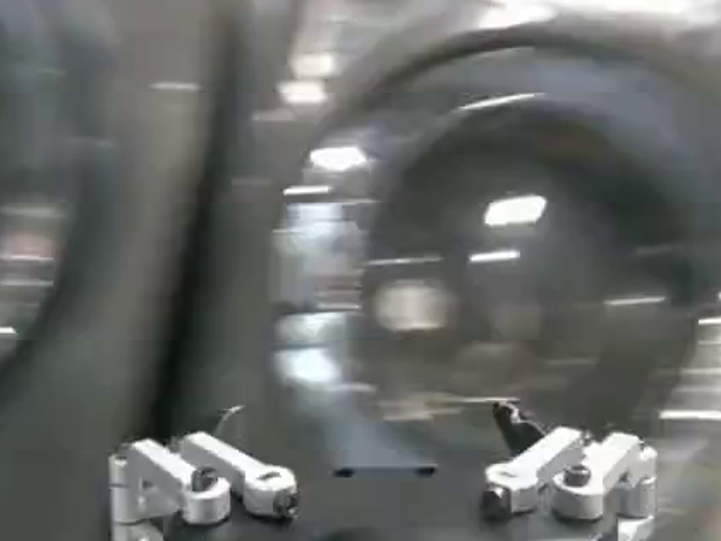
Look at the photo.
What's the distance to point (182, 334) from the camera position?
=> That's 724 mm.
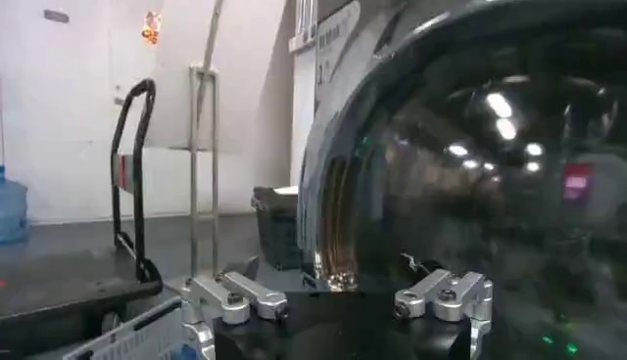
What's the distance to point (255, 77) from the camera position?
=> That's 1633 mm.
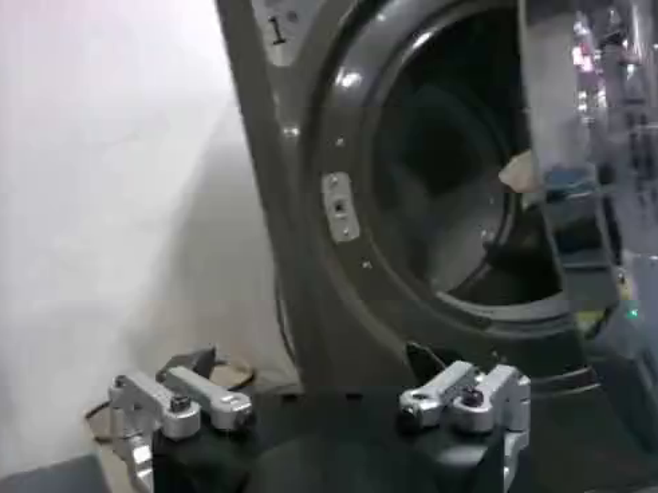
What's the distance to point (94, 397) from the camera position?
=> That's 1289 mm.
